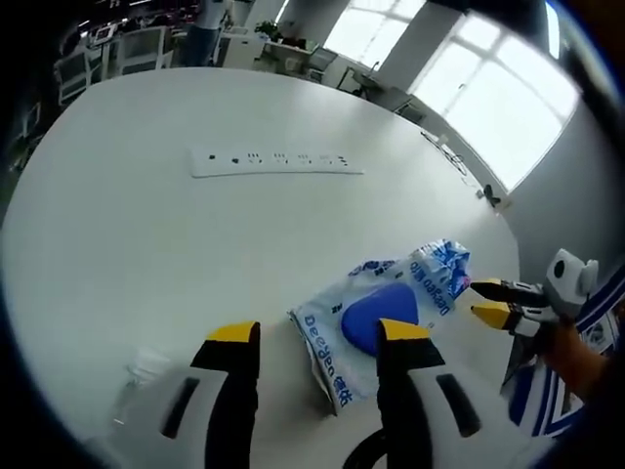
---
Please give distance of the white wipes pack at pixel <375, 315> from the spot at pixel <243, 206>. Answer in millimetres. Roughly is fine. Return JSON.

{"answer_mm": 182}

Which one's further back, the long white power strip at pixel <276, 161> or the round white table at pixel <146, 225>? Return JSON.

{"answer": "long white power strip"}

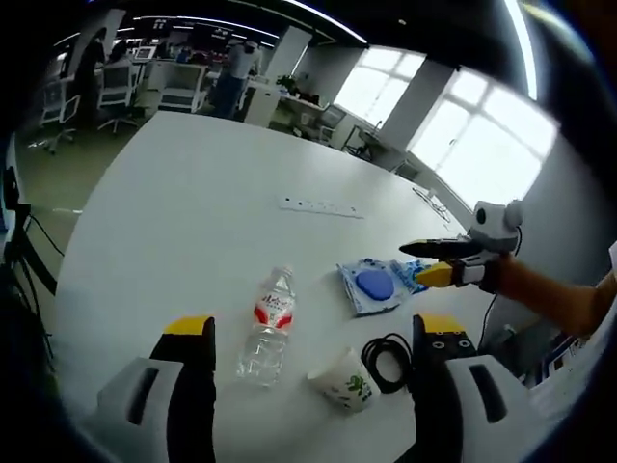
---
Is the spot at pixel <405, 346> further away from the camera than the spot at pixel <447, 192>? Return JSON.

{"answer": false}

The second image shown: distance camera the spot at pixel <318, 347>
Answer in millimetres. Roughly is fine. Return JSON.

{"answer_mm": 261}

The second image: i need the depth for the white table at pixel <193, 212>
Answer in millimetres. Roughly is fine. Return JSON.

{"answer_mm": 331}

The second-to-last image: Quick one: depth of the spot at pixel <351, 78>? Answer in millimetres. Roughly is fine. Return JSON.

{"answer_mm": 2338}

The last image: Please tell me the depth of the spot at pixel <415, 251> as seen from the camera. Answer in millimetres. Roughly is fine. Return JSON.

{"answer_mm": 290}

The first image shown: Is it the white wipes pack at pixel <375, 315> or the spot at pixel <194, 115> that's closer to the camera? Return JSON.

{"answer": "white wipes pack at pixel <375, 315>"}

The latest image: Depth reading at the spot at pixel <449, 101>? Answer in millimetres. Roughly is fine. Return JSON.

{"answer_mm": 1980}

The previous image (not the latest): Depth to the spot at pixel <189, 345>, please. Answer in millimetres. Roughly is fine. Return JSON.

{"answer_mm": 119}

